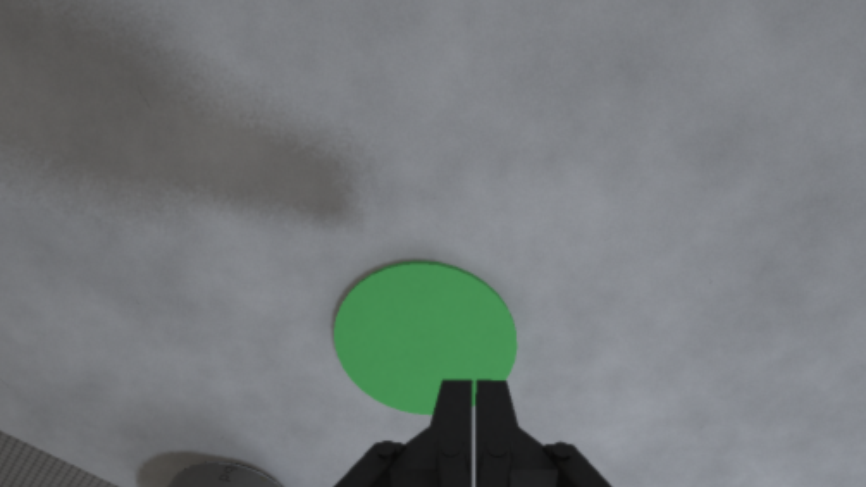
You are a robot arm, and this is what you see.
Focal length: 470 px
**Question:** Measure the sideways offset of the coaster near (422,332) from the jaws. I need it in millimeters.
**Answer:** 27 left

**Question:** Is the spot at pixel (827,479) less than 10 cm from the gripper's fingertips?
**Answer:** No

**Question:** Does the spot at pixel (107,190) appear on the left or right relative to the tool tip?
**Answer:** left

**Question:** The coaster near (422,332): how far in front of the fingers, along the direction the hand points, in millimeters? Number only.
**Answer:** 99

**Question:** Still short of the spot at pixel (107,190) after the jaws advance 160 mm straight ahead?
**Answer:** No

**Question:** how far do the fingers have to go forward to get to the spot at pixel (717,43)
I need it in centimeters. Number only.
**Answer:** 10.1

